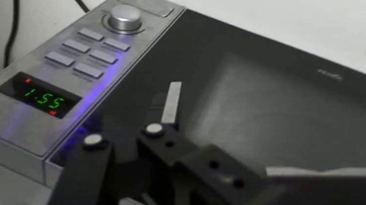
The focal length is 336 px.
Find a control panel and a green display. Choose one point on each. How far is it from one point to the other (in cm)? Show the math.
Control panel: at (82, 49), depth ≈ 29.8 cm
Green display: at (40, 93), depth ≈ 24.9 cm
Gap across the image ≈ 3.6 cm
Depth gap = 29.8 − 24.9 = 4.9 cm
Straight-line distance = √(gap across the image² + depth gap²) = √(3.6² + 4.9²) = 6.1 cm
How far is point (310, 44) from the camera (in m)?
0.40
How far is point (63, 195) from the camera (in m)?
0.09
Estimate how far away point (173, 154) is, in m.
0.10
